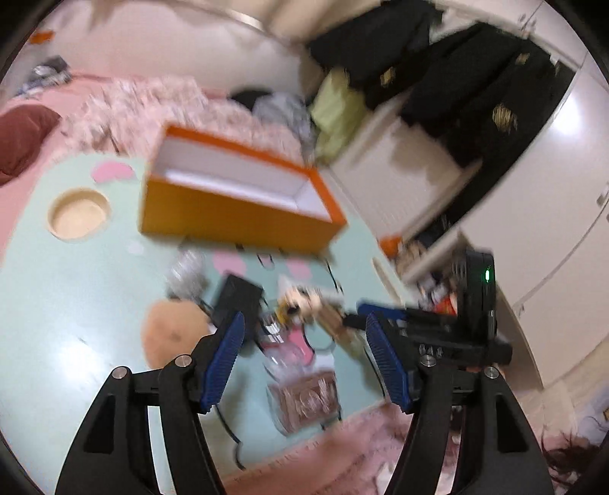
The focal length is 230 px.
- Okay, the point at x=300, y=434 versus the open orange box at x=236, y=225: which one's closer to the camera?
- The point at x=300, y=434
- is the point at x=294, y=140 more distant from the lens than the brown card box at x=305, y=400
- Yes
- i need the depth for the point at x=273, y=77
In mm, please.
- Approx. 1169 mm
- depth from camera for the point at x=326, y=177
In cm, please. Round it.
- Approx. 118 cm
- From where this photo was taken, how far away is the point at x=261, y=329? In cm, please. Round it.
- Approx. 19 cm
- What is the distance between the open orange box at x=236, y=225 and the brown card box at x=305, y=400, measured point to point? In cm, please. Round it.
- Approx. 17 cm
